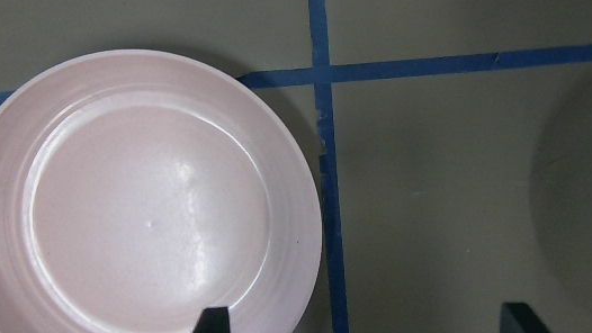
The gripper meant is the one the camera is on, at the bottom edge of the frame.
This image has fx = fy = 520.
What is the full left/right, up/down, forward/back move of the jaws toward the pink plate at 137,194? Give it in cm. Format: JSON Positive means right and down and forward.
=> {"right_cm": -12.3, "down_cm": -0.7, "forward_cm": 14.9}
